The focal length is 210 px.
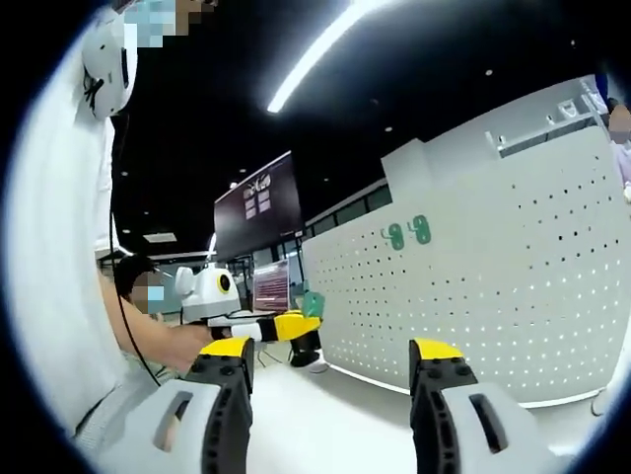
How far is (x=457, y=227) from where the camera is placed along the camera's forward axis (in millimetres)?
251

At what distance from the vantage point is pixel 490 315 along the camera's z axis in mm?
209

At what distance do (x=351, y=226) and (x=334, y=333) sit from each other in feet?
0.90

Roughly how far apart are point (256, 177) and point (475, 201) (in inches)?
33.57

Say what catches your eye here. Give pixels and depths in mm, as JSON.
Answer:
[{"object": "white table", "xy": [325, 414], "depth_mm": 306}]

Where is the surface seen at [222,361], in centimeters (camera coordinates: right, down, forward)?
(-4.8, 5.4, 7.5)

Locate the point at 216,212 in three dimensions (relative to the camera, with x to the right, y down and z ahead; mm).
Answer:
(-611, -167, 1019)

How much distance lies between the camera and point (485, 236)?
0.22 meters

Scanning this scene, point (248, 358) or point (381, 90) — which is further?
point (381, 90)

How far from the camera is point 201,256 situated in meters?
5.16

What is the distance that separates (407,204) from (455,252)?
0.357 ft

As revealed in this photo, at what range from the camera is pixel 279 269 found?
888 mm

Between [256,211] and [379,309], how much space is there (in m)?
0.67

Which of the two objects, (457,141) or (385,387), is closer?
(385,387)

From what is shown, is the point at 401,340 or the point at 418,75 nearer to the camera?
the point at 401,340

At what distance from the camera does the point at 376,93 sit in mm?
1840

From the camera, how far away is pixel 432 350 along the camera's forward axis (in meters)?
0.08

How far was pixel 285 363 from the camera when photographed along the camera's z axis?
59.9 cm
